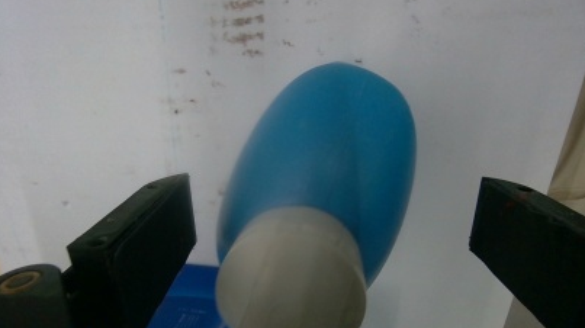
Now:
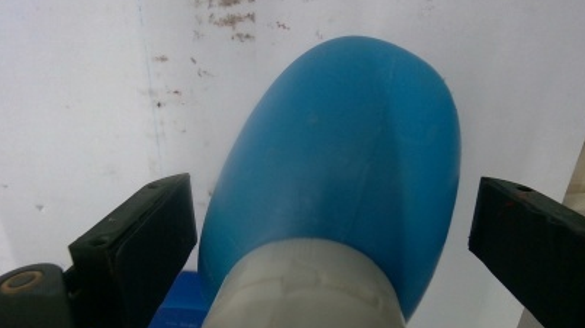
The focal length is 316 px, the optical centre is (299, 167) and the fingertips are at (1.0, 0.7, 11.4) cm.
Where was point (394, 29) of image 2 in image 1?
[387, 47]
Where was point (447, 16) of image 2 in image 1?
[434, 36]
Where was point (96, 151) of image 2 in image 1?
[118, 153]
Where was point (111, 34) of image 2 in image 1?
[136, 48]
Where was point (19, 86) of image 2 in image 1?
[53, 93]
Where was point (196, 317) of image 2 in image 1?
[205, 304]
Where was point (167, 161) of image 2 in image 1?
[182, 163]
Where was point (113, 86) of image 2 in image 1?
[136, 94]
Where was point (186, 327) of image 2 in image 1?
[196, 312]
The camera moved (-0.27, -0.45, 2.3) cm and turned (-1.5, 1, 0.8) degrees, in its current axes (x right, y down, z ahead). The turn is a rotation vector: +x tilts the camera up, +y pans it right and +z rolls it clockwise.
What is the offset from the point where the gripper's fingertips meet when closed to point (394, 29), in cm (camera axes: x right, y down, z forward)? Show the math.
Same point in image 1: (387, 47)
Lens distortion: small
Without the rotation = (387, 47) rotated by (1.5, -1, -0.8) degrees = (380, 37)
Parallax in x = 380 - 394 = -14 px
Pixels from centre = 380 - 299 = 81 px
Depth = (focal length * move right - pixels from centre * move ahead) / parallax = (316 * (-0.27) - 81 * 2.3) / (-14) = (-85.32 - 186.3) / (-14) = -271.62 / (-14) = 19.4 cm
Right of the camera = (x - centre x) * depth / focal length = (394 - 299) * 19.4 / 316 = 5.8 cm
Down from the camera = (y - centre y) * depth / focal length = (29 - 167) * 19.4 / 316 = -8.5 cm
Offset = (right, down, depth) - fingertips = (5.8, -8.5, 19.4) - (1.0, 0.7, 11.4) = (4.8, -9.2, 8.0) cm
Would the fingertips close on that exact spot? no
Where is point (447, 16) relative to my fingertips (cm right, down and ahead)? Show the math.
Same point in image 1: (434, 36)
Lens distortion: small
Without the rotation = (434, 36) rotated by (1.5, -1, -0.8) degrees = (427, 25)
Parallax in x = 427 - 447 = -20 px
Pixels from centre = 427 - 299 = 128 px
Depth = (focal length * move right - pixels from centre * move ahead) / parallax = (316 * (-0.27) - 128 * 2.3) / (-20) = (-85.32 - 294.4) / (-20) = -379.72 / (-20) = 19.0 cm
Right of the camera ≈ 9.0 cm
Down from the camera ≈ -9.1 cm
Offset = (right, down, depth) - fingertips = (9.0, -9.1, 19.0) - (1.0, 0.7, 11.4) = (8.0, -9.8, 7.6) cm
Would the fingertips close on that exact spot? no
